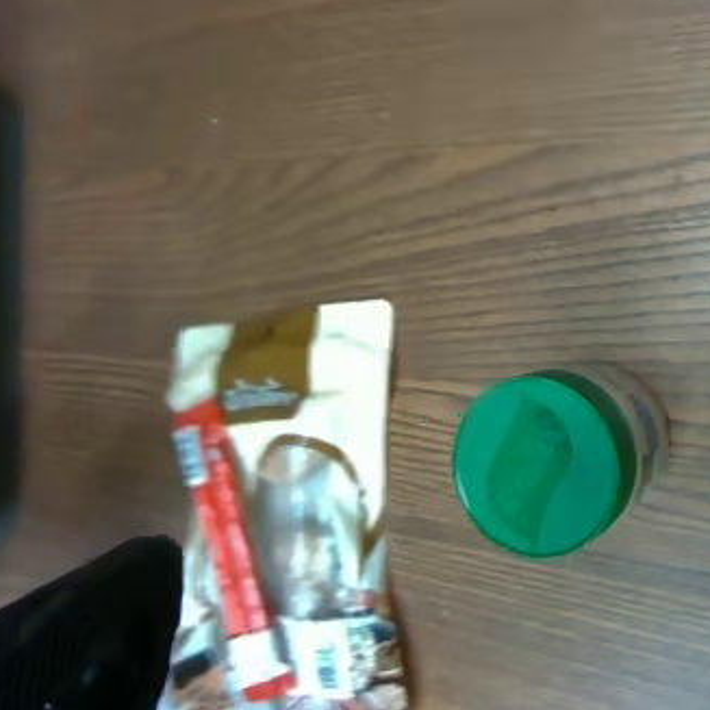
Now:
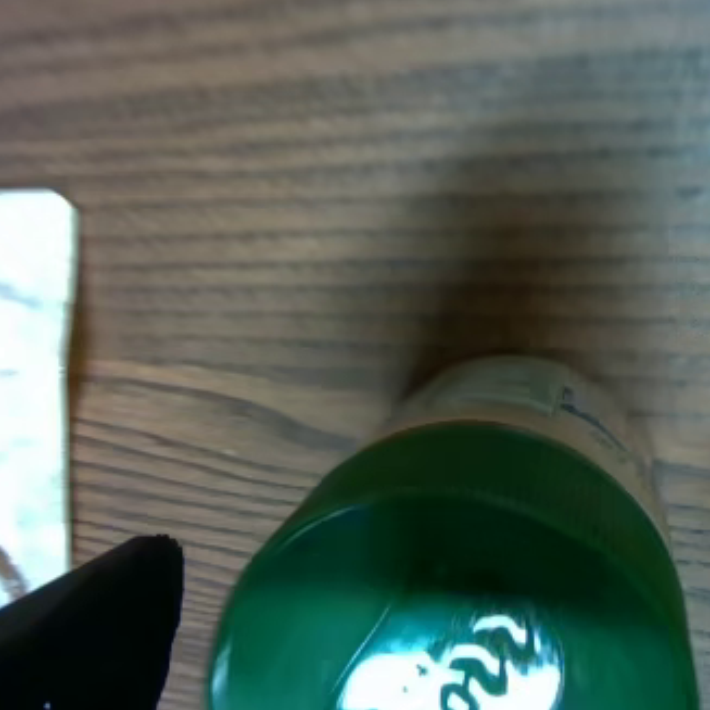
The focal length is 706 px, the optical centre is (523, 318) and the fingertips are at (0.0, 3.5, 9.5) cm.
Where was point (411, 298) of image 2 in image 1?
[545, 339]
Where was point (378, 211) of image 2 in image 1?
[528, 298]
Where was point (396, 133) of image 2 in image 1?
[535, 260]
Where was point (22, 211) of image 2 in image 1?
[370, 309]
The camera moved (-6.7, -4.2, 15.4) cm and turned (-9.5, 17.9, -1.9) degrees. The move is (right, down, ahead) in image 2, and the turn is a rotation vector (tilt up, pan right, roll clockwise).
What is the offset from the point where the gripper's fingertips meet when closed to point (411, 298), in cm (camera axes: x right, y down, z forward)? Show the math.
In image 1: (545, 339)
Lens distortion: small
Corrected for the turn = (545, 339) rotated by (9.5, -17.9, 1.9) degrees = (319, 216)
Shift in x = 319 - 411 = -92 px
Pixels from centre = 319 - 523 = -204 px
Depth = (focal length × move right - pixels from centre × move ahead) / shift = (706 × (-6.7) - (-204) × 15.4) / (-92) = (-4730.2 - (-3141.6)) / (-92) = -1588.6 / (-92) = 17.3 cm
Right of the camera = (x - centre x) × depth / focal length = (411 - 523) × 17.3 / 706 = -2.7 cm
Down from the camera = (y - centre y) × depth / focal length = (298 - 318) × 17.3 / 706 = -0.5 cm
From the fingertips = (right, down, depth) - fingertips = (-2.7, -0.5, 17.3) - (0.0, 3.5, 9.5) = (-2.7, -4.0, 7.8) cm
Between the fingers? no
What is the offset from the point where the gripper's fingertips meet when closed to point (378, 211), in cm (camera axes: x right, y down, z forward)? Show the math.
In image 1: (528, 298)
Lens distortion: small
Corrected for the turn = (528, 298) rotated by (9.5, -17.9, 1.9) degrees = (301, 171)
Shift in x = 301 - 378 = -77 px
Pixels from centre = 301 - 523 = -222 px
Depth = (focal length × move right - pixels from centre × move ahead) / shift = (706 × (-6.7) - (-222) × 15.4) / (-77) = (-4730.2 - (-3418.8)) / (-77) = -1311.4 / (-77) = 17.0 cm
Right of the camera = (x - centre x) × depth / focal length = (378 - 523) × 17.0 / 706 = -3.5 cm
Down from the camera = (y - centre y) × depth / focal length = (211 - 318) × 17.0 / 706 = -2.6 cm
From the fingertips = (right, down, depth) - fingertips = (-3.5, -2.6, 17.0) - (0.0, 3.5, 9.5) = (-3.5, -6.1, 7.5) cm
Between the fingers? no
